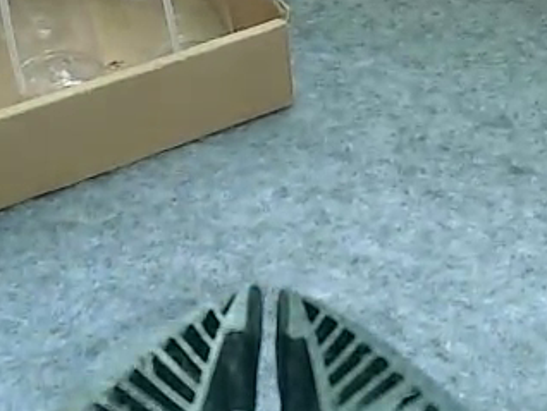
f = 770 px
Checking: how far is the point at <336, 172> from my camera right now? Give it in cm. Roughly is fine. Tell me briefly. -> The camera sees the point at <336, 172> at a depth of 29 cm.
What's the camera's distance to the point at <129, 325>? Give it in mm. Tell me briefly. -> Relative to the camera, the point at <129, 325> sits at a depth of 249 mm.
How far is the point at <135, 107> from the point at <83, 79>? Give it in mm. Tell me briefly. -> From the point at <135, 107> to the point at <83, 79> it is 71 mm.
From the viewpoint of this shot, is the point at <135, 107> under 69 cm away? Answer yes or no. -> yes
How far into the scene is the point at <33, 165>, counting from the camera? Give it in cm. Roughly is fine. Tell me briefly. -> From where the picture was taken, the point at <33, 165> is about 28 cm away.
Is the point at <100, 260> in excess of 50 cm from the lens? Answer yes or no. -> no
